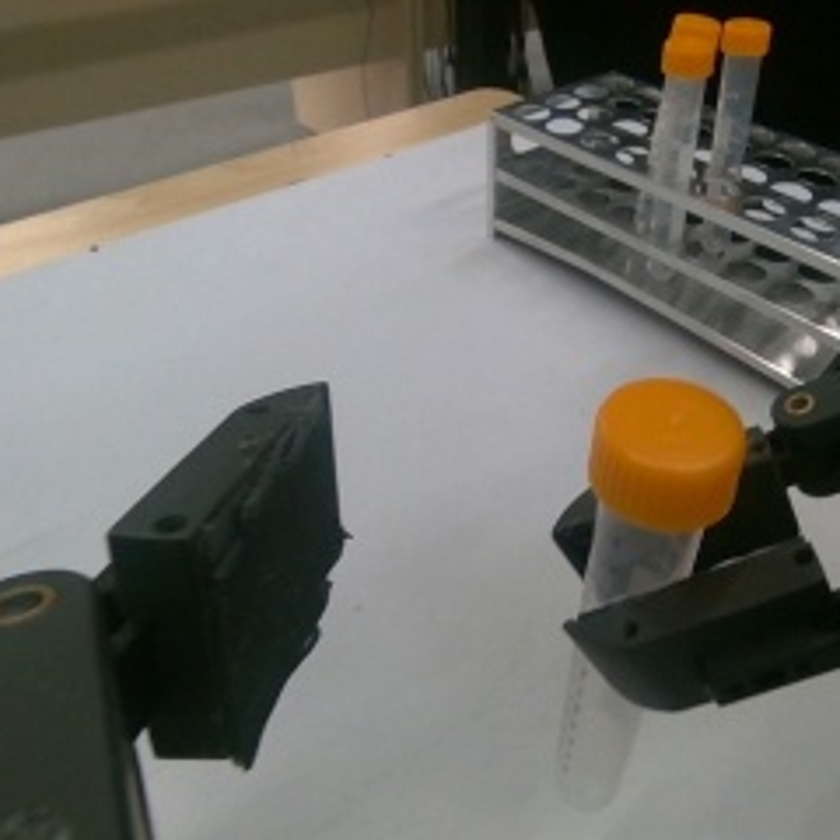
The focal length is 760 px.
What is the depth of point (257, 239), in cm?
42.5
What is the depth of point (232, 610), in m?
0.076
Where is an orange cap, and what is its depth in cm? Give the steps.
Position in the image: (670, 428)
Endpoints: (592, 442), (741, 467)
Span in the image = √((741 - 592)² + (467 - 442)²) = 151 px
Physical span ≈ 2.0 cm
Distance from the camera = focal length × physical span / span in the image = 760 × 2.0 / 151 = 10.1 cm
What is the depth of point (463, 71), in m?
1.497
